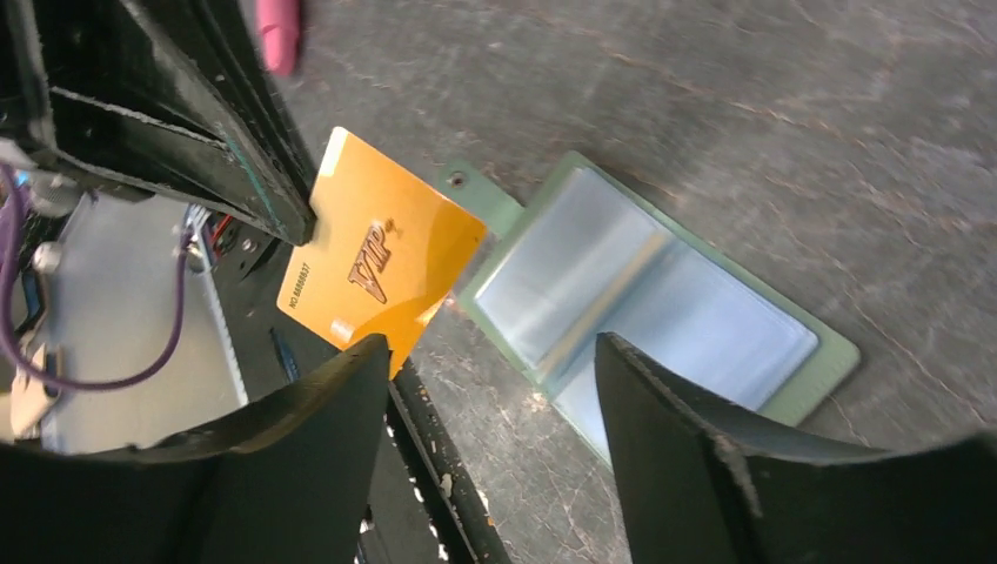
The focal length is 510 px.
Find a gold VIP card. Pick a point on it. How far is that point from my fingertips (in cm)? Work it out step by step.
Where the fingertips would meet: at (492, 342), depth ≈ 14.9 cm
Gold VIP card: at (372, 275), depth ≈ 16.7 cm
Ahead = object depth − fingertip depth = 16.7 − 14.9 = 1.8 cm
Right of the fingertips ≈ -4.0 cm
Down from the fingertips ≈ -2.0 cm
Distance = √(ahead² + right² + down²) = √(1.8² + (-4.0)² + (-2.0)²) = 4.8 cm
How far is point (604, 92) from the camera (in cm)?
26.5
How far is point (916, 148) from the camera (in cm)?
18.7
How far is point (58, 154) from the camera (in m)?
0.155
